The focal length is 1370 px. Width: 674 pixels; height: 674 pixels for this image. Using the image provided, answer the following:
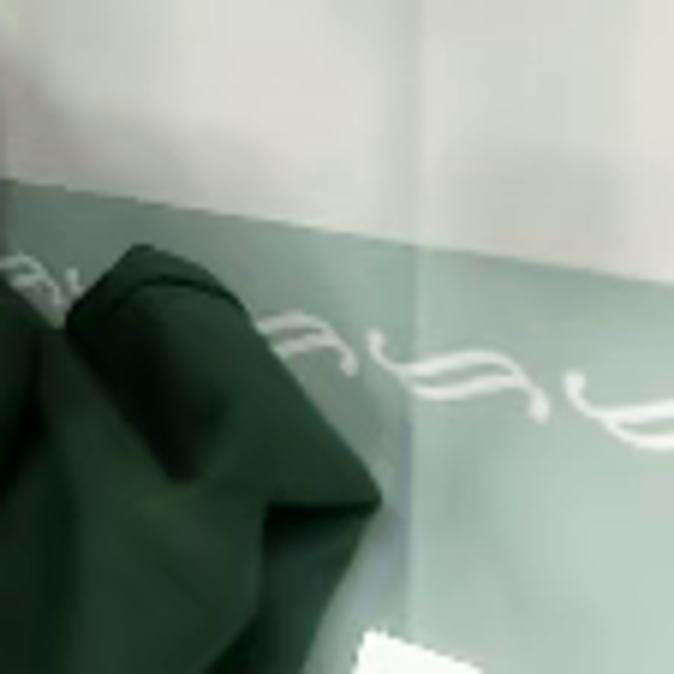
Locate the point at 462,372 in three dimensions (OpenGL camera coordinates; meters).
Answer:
(0.019, -0.006, -0.215)

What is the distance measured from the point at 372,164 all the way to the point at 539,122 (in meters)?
0.029

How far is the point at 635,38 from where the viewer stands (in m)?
0.182

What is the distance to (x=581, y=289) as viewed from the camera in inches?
7.77

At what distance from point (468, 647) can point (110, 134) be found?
11.0 centimetres

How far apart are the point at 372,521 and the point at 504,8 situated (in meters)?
0.089

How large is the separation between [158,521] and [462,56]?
0.085m

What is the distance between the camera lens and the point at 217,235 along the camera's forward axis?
0.238 meters

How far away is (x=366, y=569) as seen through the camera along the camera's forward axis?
240 millimetres

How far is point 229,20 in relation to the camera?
22.1 cm

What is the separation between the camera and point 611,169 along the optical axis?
18.9cm

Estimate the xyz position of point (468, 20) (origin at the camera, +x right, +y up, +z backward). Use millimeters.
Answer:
(18, 43, -196)

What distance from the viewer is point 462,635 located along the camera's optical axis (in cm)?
23.1

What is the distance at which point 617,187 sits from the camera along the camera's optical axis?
18.9cm

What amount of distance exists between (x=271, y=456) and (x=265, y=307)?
29 mm

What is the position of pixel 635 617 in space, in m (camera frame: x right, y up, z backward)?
(0.045, -0.042, -0.208)

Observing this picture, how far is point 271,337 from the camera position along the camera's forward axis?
0.778 feet

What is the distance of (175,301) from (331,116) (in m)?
0.041

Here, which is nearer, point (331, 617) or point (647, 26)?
point (647, 26)
